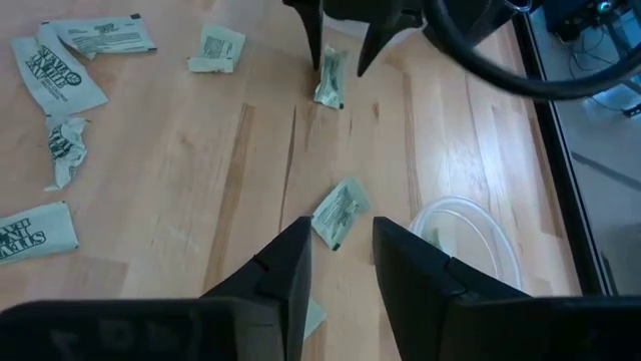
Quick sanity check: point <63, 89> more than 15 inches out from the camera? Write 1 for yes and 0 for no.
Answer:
0
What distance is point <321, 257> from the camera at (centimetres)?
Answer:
24.2 centimetres
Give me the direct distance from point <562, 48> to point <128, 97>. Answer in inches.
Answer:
147.2 inches
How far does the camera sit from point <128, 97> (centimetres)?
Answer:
22.4 centimetres
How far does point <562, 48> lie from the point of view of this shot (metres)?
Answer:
2.919 metres
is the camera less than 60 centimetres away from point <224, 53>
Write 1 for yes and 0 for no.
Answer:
1
